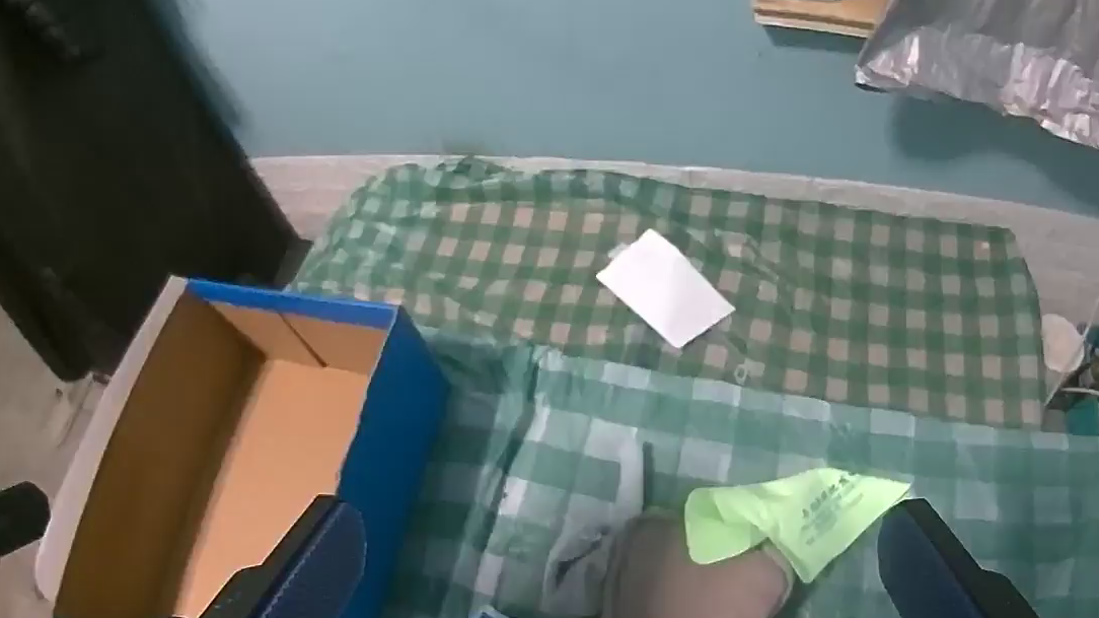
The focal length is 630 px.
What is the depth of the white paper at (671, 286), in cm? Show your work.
True size ≈ 11.4 cm
Edges: (640, 317), (693, 265)
Size in pixels = √((693 - 640)² + (317 - 265)²) = 74 px
Depth = focal length · true size / size in pixels = 630 · 11.4 / 74 = 97.1 cm
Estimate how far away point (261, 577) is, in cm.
7.7
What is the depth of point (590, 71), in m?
0.860
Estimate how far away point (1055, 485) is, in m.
0.388
